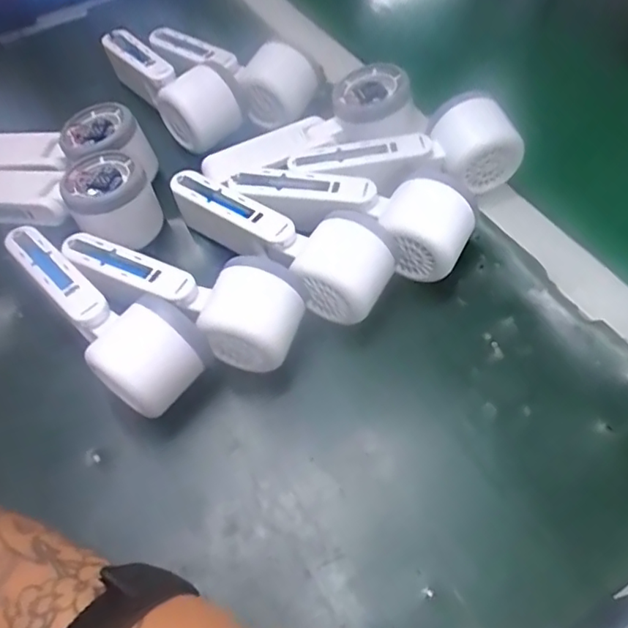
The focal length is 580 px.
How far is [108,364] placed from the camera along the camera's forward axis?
1.095 ft

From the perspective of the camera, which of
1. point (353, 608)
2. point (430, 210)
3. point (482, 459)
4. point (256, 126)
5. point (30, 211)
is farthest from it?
point (256, 126)

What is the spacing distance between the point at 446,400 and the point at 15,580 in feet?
0.806

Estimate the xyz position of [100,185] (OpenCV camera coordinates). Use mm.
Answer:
(-145, -87, 391)

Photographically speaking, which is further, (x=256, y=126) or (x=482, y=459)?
(x=256, y=126)

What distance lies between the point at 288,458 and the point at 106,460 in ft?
0.358

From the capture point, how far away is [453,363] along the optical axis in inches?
14.63

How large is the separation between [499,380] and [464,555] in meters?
0.109

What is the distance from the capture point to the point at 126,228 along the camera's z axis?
1.371 ft

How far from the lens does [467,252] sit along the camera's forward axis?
1.348ft

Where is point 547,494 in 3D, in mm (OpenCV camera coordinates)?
(132, 102, 326)

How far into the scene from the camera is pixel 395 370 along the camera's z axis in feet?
1.209

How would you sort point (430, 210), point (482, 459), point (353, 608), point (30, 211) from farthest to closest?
point (30, 211) > point (430, 210) > point (482, 459) > point (353, 608)

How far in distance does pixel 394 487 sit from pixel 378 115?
25.7 cm

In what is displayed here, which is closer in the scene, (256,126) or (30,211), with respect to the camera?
(30,211)

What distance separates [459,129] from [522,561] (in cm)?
28.1

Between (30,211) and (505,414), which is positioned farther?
(30,211)

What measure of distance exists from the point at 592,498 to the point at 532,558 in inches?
1.95

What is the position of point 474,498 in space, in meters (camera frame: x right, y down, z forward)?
(0.091, 0.105, 0.327)

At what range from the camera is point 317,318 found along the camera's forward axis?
1.243 feet

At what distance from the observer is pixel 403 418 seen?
1.152 feet

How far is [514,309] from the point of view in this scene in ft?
1.262

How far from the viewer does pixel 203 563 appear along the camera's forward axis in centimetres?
31.2
